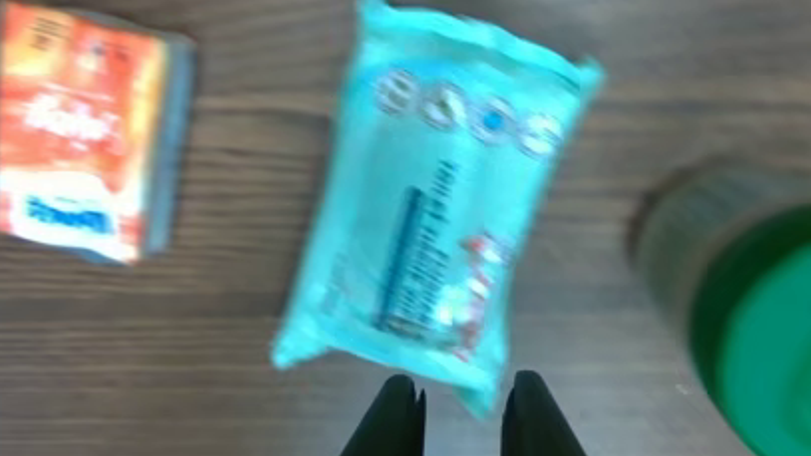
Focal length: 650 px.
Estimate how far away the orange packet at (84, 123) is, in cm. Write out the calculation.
Real span: about 7.5 cm
Edge pixels: (66, 247), (100, 16)
Apparent span = sqrt((100 - 66)^2 + (247 - 16)^2) = 233 px
Depth = focal length * real span / apparent span = 650 * 7.5 / 233 = 20.9 cm
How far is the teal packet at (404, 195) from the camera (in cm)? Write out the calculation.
Real span: about 6.7 cm
Edge pixels: (327, 177), (528, 226)
Apparent span = sqrt((528 - 327)^2 + (226 - 177)^2) = 207 px
Depth = focal length * real span / apparent span = 650 * 6.7 / 207 = 21.0 cm
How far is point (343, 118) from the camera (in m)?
0.207
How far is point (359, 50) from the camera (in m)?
0.204
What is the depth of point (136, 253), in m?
0.209
